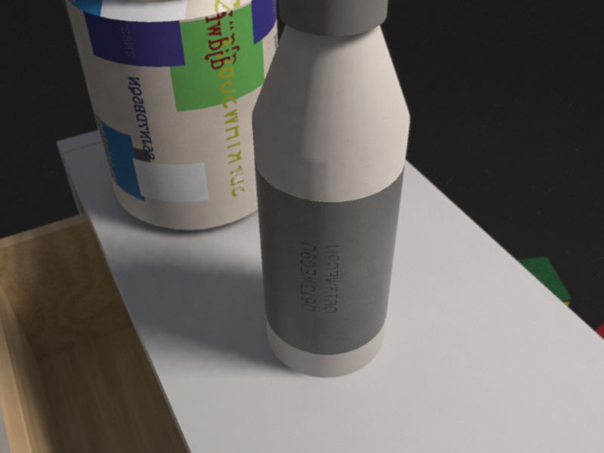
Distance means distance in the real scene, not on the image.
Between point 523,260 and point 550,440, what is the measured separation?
0.463 metres

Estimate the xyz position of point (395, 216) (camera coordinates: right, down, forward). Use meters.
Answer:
(0.032, -0.003, 0.216)

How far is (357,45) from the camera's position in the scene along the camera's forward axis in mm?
174

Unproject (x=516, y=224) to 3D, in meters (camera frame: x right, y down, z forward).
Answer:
(0.258, -0.002, 0.774)

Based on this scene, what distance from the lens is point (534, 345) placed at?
0.266 metres

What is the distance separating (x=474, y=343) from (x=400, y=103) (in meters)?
0.121

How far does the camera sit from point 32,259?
384 millimetres

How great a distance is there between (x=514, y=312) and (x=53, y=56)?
103.0 centimetres

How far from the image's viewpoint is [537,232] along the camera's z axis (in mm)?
764

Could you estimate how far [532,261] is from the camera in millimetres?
671

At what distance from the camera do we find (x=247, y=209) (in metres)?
0.316

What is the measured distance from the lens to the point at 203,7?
24.4cm

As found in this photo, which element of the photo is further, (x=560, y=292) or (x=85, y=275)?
(x=560, y=292)

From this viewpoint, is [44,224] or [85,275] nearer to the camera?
[85,275]

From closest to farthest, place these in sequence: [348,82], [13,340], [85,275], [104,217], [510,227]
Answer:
[348,82]
[104,217]
[13,340]
[85,275]
[510,227]

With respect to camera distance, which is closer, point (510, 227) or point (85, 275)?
point (85, 275)

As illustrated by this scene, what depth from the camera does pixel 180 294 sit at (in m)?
0.288

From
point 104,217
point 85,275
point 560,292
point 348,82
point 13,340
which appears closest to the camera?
point 348,82

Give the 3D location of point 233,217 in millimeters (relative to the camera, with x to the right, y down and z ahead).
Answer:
(-33, -5, 314)

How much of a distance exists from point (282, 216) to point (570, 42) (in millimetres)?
1083

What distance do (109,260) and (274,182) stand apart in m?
0.138

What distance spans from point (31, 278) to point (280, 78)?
27.2cm

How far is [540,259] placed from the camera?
2.208 feet
